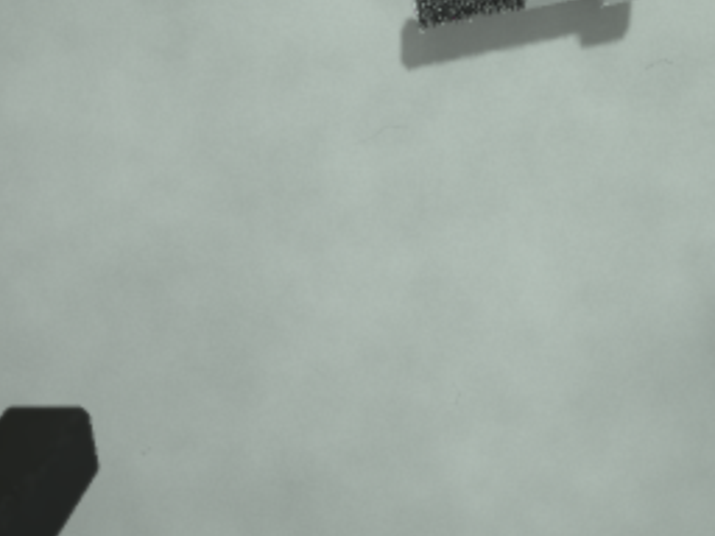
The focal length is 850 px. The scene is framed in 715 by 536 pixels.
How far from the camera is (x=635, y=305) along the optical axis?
20.0 cm

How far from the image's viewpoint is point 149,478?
220 mm

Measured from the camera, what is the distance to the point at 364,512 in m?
0.213

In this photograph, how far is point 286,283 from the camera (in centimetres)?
21.1
